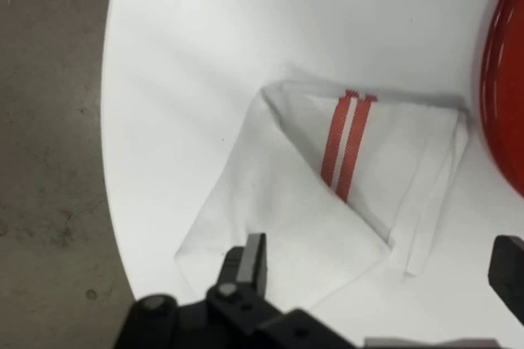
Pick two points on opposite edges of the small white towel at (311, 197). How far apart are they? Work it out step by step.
Actual size ≈ 17.1 cm
Opposite edges: (219, 177), (435, 226)
Size in the image = √((435 - 219)² + (226 - 177)²) = 221 px
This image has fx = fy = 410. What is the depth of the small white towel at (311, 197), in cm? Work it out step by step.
Distance from the camera = focal length × actual size / size in the image = 410 × 17.1 / 221 = 31.7 cm
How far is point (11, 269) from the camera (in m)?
1.17
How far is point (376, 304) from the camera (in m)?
0.35
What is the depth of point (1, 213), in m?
1.11
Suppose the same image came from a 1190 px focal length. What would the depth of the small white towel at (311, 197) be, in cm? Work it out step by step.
Distance from the camera = focal length × actual size / size in the image = 1190 × 17.1 / 221 = 92.1 cm
